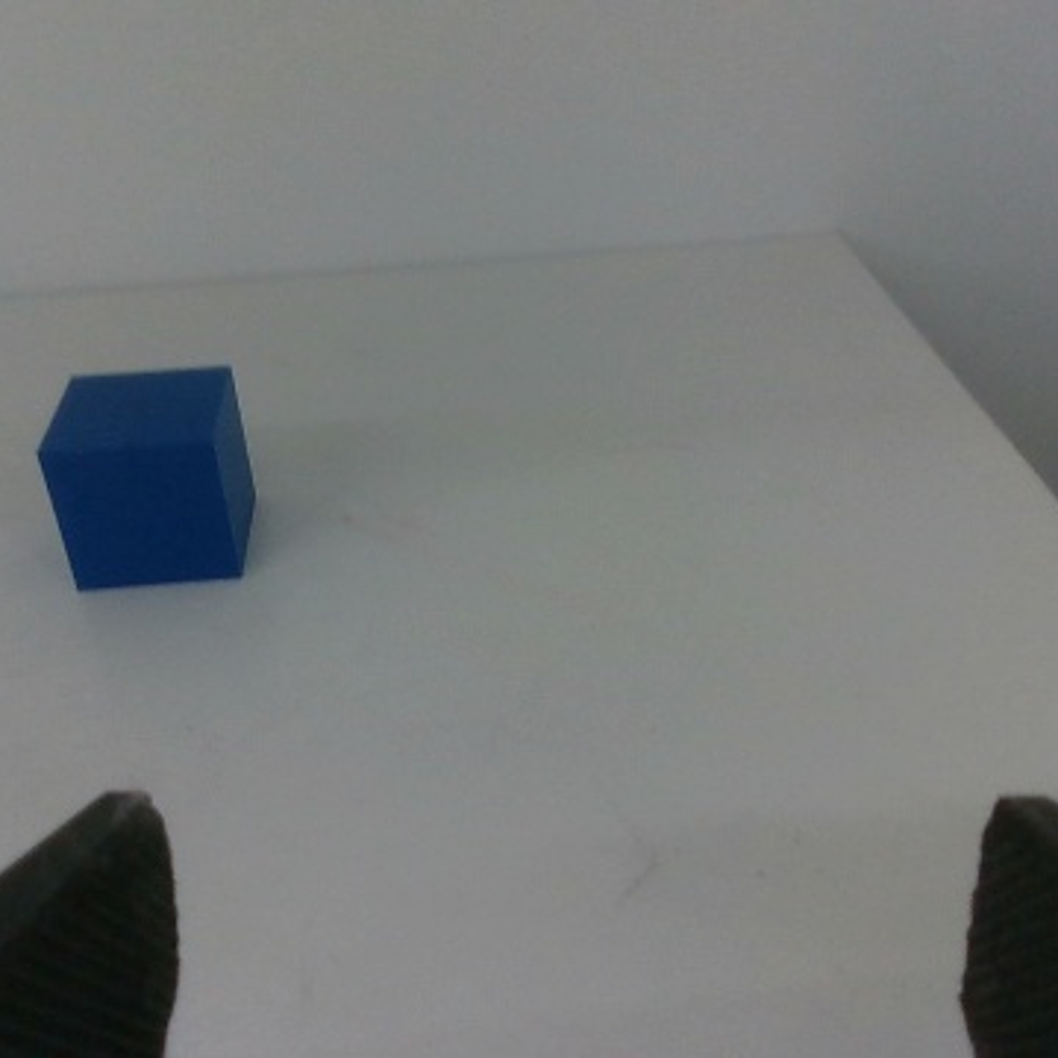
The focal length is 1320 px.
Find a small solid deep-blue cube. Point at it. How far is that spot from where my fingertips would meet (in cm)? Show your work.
Where the fingertips would meet: pixel (568, 894), depth ≈ 11.9 cm
Small solid deep-blue cube: pixel (142, 456), depth ≈ 38.8 cm
Ahead = object depth - fingertip depth = 38.8 - 11.9 = 26.9 cm
Right of the fingertips ≈ -10.8 cm
Down from the fingertips ≈ -5.5 cm
Distance = √(ahead² + right² + down²) = √(26.9² + (-10.8)² + (-5.5)²) = 29.5 cm
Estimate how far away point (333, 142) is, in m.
0.60
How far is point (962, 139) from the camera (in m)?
0.62
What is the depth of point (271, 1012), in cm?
27.9
